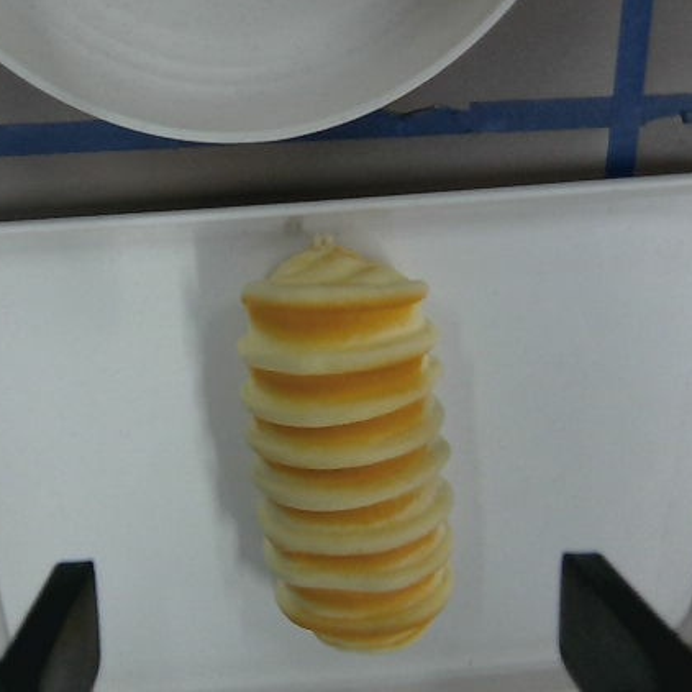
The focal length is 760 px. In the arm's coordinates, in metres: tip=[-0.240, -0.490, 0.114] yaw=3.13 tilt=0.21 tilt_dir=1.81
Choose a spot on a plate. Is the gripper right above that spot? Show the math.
Plate: at (218, 23)
Spot straight below the gripper: (295, 418)
Gap right in the picture ≈ -0.018 m
Gap up in the picture ≈ 0.115 m
Picture right, in the arm's axes = (cos(yaw), sin(yaw)) = (cos(3.13), sin(3.13)) = (-1.000, 0.012)
Picture up, in the arm's axes = (-sin(yaw), cos(yaw)) = (-0.012, -1.000)
Move = gap right × picture right + gap up × picture up = -0.018 × (-1.000, 0.012) + 0.115 × (-0.012, -1.000) = (0.017, -0.115) m
Goal = tip + move = (-0.240, -0.490) + (0.017, -0.115) = (-0.223, -0.605) m
Length of the move = √(0.017² + (-0.115)²) = 0.116 m
Lined up (within 0.02 m)? 0.116 ≥ 0.02, so no
